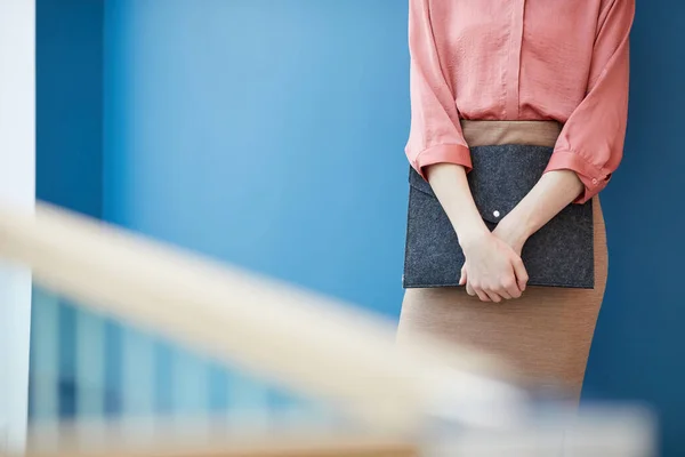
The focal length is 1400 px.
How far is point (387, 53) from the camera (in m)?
3.10
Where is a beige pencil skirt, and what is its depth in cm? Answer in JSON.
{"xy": [523, 321], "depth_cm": 251.5}
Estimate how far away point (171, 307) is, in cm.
136.9
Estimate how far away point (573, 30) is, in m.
2.51
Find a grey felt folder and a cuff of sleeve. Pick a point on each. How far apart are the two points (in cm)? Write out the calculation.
Grey felt folder: at (494, 202), depth: about 249.8 cm
Cuff of sleeve: at (582, 171), depth: about 244.9 cm
Difference across the image: about 15.8 cm
Depth difference = 249.8 - 244.9 = 4.9 cm
Distance = sqrt(difference across the image^2 + depth difference^2) = sqrt(15.8^2 + 4.9^2) = 16.5 cm
